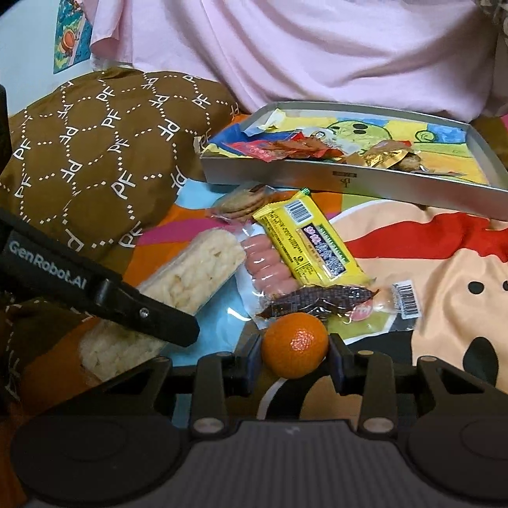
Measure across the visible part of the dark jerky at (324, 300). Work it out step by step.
Physical size ≈ 7.5 cm
Endpoints: (270, 303), (370, 298)
Size in pixels = sqrt((370 - 270)^2 + (303 - 298)^2) = 100 px
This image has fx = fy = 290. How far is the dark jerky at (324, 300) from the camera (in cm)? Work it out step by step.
Depth = focal length * physical size / size in pixels = 290 * 7.5 / 100 = 21.8 cm
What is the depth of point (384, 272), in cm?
23.3
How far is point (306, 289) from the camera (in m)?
0.216
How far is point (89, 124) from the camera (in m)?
0.295
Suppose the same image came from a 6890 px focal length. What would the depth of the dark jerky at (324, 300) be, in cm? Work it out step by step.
Depth = focal length * physical size / size in pixels = 6890 * 7.5 / 100 = 516.8 cm
